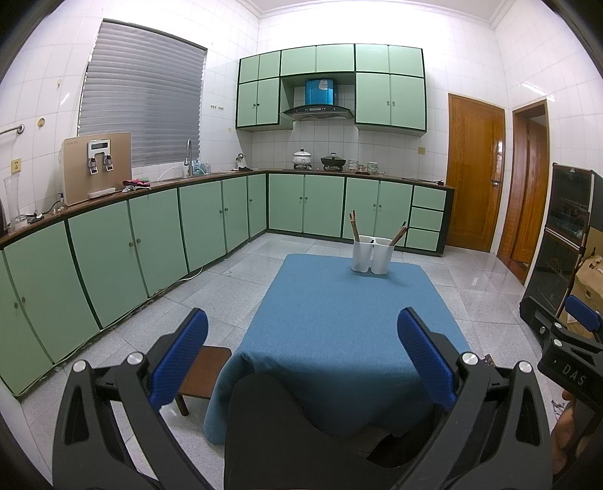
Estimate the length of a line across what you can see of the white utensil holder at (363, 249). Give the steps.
Actual size ≈ 14.3 cm
Edge pixels: (360, 272), (364, 235)
Size in the image = √((364 - 360)² + (272 - 235)²) = 37 px
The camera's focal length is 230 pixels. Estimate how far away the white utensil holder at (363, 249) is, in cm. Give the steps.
Distance = focal length × actual size / size in the image = 230 × 14.3 / 37 = 88.9 cm
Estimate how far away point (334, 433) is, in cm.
50.3
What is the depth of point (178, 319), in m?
1.260
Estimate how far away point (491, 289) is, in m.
1.616
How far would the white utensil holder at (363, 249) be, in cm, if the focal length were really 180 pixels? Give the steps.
Distance = focal length × actual size / size in the image = 180 × 14.3 / 37 = 69.6 cm
